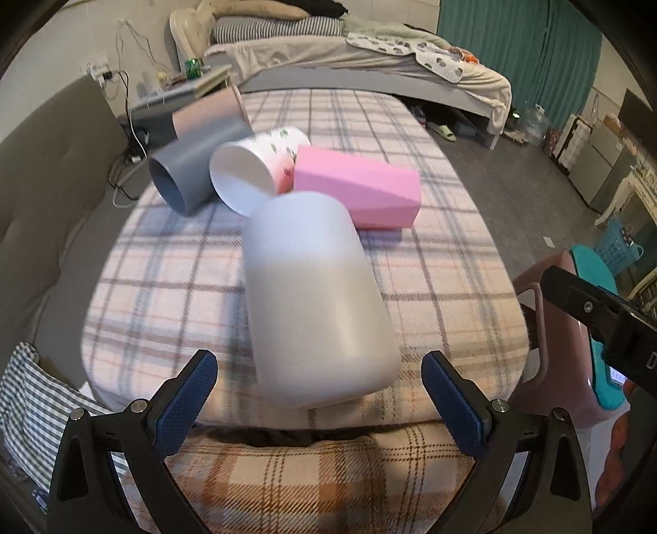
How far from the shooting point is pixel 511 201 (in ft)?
3.439

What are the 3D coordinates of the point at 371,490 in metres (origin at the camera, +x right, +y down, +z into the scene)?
(0.027, 0.107, 0.094)

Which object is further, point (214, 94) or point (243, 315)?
point (214, 94)

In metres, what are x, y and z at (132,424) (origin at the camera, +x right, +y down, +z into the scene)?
(-0.057, 0.044, 0.052)

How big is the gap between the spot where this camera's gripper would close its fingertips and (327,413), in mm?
44

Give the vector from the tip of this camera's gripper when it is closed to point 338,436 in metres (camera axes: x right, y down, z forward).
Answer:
(0.013, 0.065, 0.009)

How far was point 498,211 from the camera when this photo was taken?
3.246 feet

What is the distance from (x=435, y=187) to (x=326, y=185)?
0.156m

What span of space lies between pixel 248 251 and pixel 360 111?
0.381 metres

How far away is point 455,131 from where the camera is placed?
142.0 centimetres

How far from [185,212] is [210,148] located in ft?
0.225

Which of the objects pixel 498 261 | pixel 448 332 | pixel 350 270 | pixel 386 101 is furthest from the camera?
pixel 386 101

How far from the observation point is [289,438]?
14.2 centimetres

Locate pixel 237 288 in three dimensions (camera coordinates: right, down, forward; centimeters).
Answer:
(-6.1, 0.5, 18.0)

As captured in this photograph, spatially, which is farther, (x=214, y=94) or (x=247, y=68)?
(x=247, y=68)

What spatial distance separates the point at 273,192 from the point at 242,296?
0.273 feet

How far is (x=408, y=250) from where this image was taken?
199 millimetres

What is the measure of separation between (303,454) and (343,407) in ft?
0.124

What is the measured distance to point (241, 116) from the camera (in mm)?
240

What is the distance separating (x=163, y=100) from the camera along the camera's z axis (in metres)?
0.728

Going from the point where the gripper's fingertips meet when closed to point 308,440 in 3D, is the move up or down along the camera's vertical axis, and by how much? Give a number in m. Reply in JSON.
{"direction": "down", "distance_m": 0.069}

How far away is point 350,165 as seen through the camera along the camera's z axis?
0.551ft

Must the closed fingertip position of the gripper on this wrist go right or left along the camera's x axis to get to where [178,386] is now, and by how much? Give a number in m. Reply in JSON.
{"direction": "left", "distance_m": 0.051}

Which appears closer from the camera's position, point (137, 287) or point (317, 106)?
point (137, 287)

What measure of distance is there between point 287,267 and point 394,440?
117mm

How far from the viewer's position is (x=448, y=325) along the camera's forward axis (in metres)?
0.164

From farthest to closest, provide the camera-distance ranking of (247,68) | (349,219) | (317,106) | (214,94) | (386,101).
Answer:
1. (247,68)
2. (386,101)
3. (317,106)
4. (214,94)
5. (349,219)
